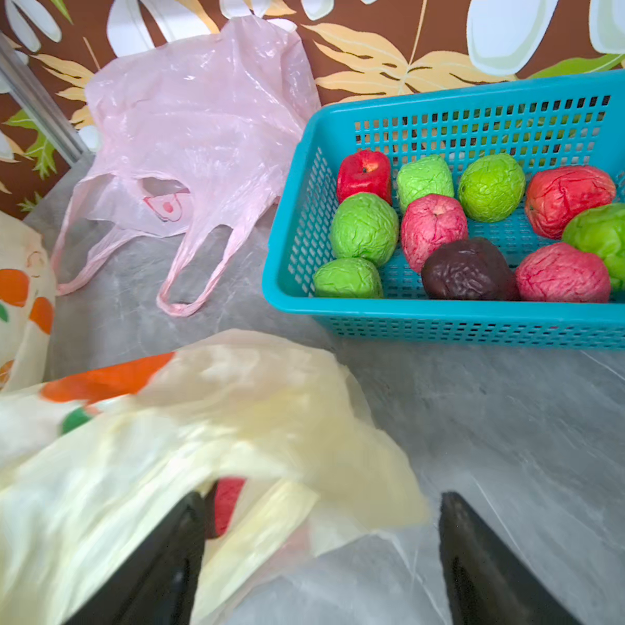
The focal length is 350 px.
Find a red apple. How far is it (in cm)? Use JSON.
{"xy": [367, 172], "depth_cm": 38.5}
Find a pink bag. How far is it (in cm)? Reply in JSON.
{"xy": [203, 107], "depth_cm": 42.0}
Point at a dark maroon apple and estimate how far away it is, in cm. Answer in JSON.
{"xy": [464, 272], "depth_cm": 29.7}
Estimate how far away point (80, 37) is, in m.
0.532
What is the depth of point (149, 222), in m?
0.505
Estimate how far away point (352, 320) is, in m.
0.303
